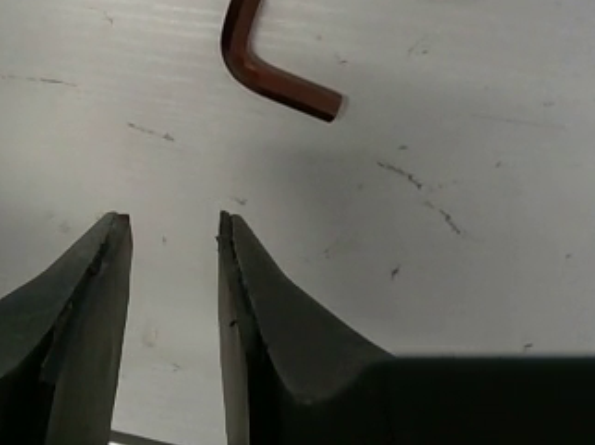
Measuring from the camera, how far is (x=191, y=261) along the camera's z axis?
10.03 inches

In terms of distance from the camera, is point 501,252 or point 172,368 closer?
point 501,252

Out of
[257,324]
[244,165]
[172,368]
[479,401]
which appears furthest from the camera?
[172,368]

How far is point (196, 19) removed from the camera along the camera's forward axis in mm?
207

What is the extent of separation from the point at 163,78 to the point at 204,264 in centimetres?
7.0

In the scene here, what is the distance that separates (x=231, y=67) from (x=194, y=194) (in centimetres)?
5.0

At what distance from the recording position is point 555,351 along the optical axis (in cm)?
25.5

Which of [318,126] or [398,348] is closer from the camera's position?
[318,126]

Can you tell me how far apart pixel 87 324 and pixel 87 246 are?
24 millimetres

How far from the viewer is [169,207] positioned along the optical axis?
24.4 centimetres

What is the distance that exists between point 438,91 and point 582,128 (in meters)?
0.04

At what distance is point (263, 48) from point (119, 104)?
0.05 metres

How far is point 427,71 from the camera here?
0.21m

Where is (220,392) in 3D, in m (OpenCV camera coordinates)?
(-0.030, 0.065, 0.287)

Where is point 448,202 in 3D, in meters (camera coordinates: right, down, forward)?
(0.045, -0.007, 0.230)

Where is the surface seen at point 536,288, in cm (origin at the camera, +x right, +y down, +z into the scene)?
(7.5, 2.0, 24.3)

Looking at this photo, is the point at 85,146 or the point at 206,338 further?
the point at 206,338

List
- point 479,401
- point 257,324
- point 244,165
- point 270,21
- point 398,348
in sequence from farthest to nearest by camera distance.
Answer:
1. point 398,348
2. point 244,165
3. point 270,21
4. point 257,324
5. point 479,401

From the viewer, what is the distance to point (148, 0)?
8.10 inches

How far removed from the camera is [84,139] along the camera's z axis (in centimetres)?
23.4

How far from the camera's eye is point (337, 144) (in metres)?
0.22

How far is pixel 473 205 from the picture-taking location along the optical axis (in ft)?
0.75

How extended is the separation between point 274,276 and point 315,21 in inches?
4.51
